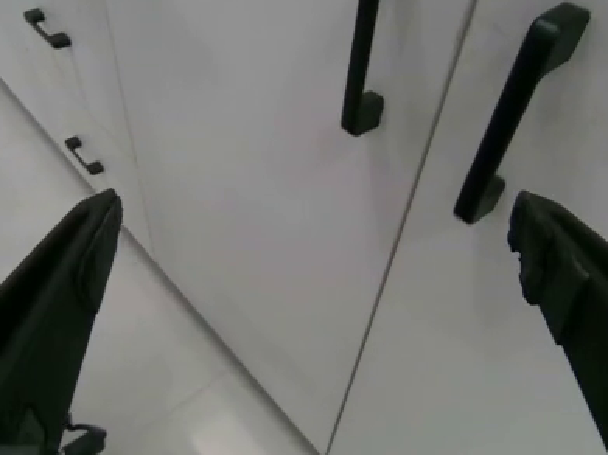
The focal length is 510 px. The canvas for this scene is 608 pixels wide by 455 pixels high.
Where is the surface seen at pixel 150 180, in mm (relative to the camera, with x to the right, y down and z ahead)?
(-211, -63, 675)

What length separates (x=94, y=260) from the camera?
101 mm

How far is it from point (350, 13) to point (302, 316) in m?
0.301

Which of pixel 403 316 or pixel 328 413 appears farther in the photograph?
pixel 328 413

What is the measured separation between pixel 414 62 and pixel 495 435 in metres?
0.242

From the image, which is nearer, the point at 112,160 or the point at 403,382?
the point at 403,382

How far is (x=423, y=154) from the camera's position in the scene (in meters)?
0.272

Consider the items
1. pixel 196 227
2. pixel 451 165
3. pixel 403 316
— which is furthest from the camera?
pixel 196 227

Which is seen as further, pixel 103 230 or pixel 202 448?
pixel 202 448

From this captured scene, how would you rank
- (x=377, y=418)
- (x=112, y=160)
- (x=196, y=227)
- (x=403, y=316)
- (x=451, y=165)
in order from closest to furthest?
(x=451, y=165) < (x=403, y=316) < (x=377, y=418) < (x=196, y=227) < (x=112, y=160)

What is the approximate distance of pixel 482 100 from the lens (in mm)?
229

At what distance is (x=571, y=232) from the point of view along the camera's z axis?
10.4cm

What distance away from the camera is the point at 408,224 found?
1.009 feet

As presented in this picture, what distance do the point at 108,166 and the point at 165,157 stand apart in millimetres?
274

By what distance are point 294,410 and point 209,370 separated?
0.682 feet

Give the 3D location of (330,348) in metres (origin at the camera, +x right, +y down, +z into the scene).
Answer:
(0.022, 0.113, 0.472)

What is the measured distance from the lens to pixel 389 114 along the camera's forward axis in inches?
10.87

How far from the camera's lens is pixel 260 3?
0.317 metres

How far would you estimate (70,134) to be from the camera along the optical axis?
2.963 feet

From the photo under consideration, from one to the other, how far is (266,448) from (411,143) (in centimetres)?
58.6

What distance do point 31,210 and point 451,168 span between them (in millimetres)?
951

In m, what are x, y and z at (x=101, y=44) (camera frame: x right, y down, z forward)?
(-0.240, -0.217, 0.580)

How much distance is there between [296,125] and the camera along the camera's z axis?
349 millimetres
